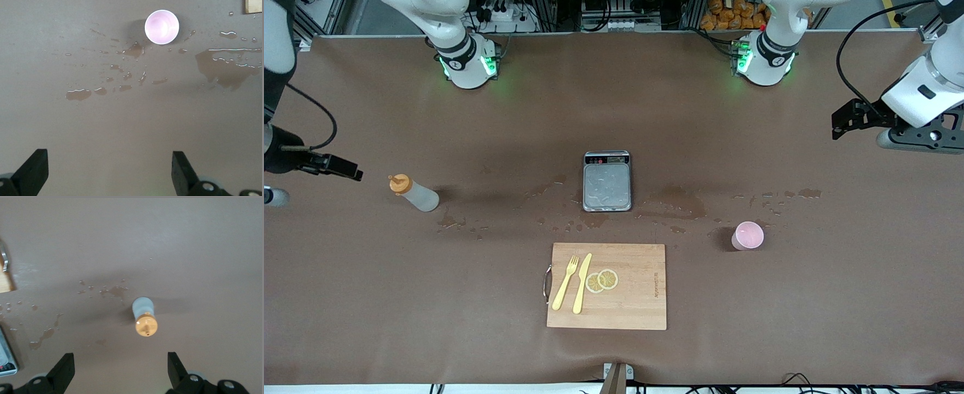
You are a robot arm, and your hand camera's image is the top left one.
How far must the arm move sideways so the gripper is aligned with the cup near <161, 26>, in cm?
right by 9.9
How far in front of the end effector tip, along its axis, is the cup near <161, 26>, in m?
0.352
